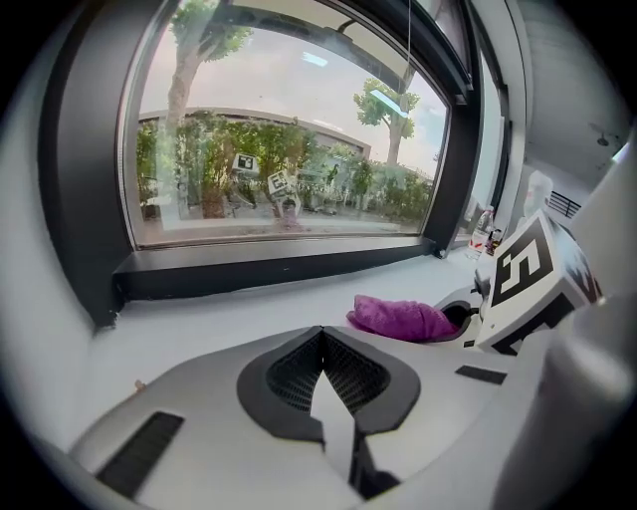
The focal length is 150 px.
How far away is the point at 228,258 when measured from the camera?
198mm

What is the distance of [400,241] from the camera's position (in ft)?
1.35

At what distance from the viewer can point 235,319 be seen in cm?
17.2

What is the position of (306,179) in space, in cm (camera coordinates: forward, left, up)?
(29.0, 2.7, 15.1)

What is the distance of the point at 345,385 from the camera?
0.254 ft

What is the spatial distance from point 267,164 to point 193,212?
16.0 centimetres

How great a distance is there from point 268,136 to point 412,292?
0.42m

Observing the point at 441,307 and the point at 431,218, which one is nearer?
the point at 441,307

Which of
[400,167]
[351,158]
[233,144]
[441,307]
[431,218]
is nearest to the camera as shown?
[441,307]

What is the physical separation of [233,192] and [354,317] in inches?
11.30

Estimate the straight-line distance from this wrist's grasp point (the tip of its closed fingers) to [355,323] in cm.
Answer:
9.7

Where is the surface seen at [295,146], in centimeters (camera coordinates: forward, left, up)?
(25.3, 4.6, 20.5)

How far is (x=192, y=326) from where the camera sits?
0.14 metres

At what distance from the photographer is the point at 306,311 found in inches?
8.26

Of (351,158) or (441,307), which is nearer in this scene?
(441,307)

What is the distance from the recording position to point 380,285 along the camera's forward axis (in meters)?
0.30

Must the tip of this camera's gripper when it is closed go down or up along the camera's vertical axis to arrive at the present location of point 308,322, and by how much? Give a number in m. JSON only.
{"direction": "down", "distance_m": 0.041}

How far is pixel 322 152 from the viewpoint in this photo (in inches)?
10.97

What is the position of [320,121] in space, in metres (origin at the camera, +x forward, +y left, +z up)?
(0.246, -0.004, 0.267)

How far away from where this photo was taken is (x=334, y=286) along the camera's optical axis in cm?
27.0

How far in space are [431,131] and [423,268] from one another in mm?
484

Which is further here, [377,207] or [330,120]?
[377,207]

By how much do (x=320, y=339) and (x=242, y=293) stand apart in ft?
0.54

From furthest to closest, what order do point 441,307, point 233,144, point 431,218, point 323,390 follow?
point 431,218 > point 233,144 > point 441,307 > point 323,390

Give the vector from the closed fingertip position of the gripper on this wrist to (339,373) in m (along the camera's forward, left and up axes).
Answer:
(-0.027, -0.006, -0.025)

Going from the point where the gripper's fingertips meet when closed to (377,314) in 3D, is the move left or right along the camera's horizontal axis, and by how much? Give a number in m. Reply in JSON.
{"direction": "right", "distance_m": 0.063}

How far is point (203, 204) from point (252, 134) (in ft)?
0.50
